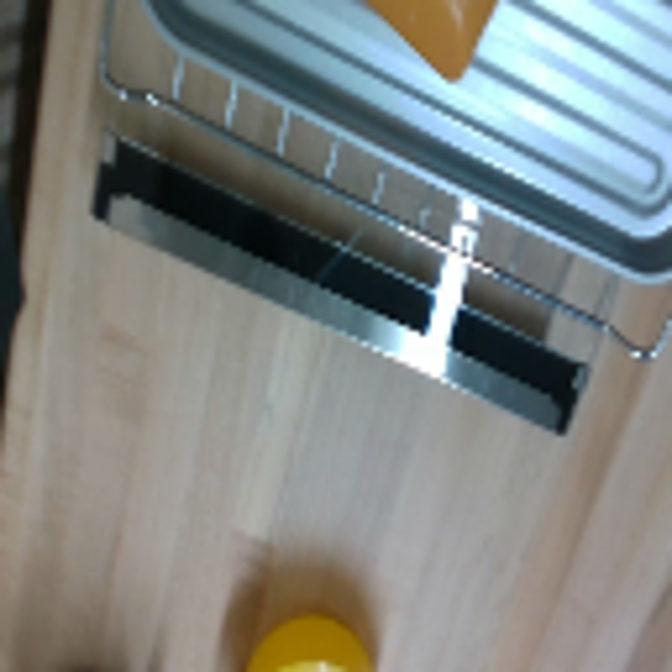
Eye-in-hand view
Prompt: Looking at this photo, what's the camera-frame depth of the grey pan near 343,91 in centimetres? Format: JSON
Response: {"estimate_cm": 26.7}

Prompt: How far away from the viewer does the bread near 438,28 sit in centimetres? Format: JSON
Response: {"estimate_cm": 23.1}

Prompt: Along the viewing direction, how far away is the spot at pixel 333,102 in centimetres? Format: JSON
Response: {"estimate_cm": 26.4}

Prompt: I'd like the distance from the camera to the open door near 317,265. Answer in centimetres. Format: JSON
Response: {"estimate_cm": 32.2}

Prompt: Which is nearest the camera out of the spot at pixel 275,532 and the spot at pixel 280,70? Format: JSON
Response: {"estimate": "spot at pixel 280,70"}

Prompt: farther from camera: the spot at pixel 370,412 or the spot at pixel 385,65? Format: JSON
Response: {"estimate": "spot at pixel 370,412"}

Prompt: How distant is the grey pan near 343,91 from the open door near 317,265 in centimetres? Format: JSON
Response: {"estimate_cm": 7.4}

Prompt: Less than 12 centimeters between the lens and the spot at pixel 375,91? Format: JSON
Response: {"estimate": false}

